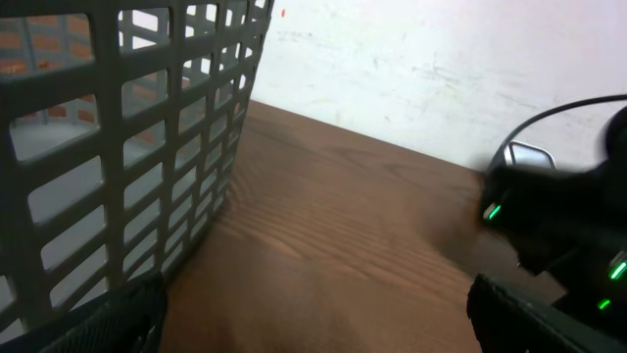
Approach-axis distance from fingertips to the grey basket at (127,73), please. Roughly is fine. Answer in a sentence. That'd be 40 millimetres.
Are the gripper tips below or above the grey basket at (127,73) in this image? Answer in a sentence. The gripper tips appear below the grey basket at (127,73) in the image.
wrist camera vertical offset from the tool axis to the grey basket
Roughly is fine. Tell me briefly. 57 millimetres up.
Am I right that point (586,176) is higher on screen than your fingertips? Yes.
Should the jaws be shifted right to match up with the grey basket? No
